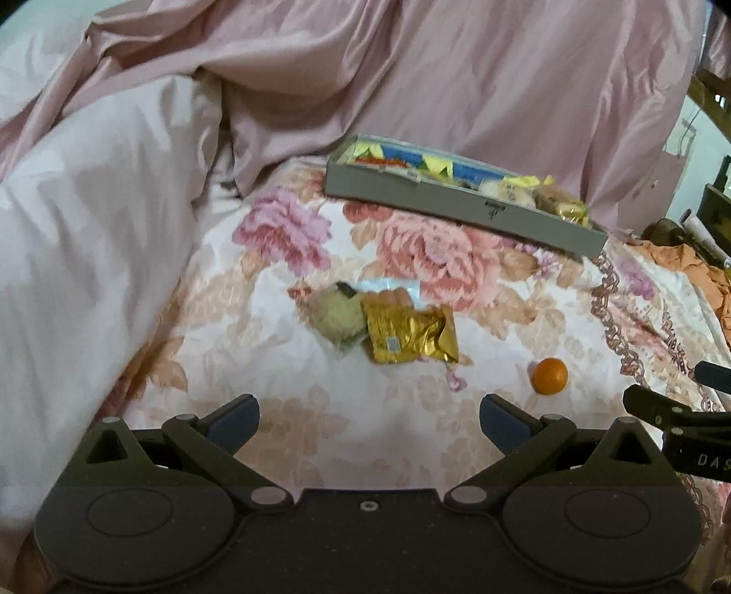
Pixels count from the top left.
Prompt: hey which is further back, the pale green wrapped snack seen at (336, 315) or point (266, 171)
Response: point (266, 171)

Prompt: Okay, the grey box seen at (461, 205) versus the small orange seen at (550, 375): which one's closer to the camera?
Response: the small orange

Prompt: In this picture, how far from the camera is the pink quilt seen at (91, 228)? Report lengths in millimeters.
Response: 152mm

Prompt: Between the gold foil snack packet seen at (409, 336) and point (386, 267), which is further from where the shot was taken?
Response: point (386, 267)

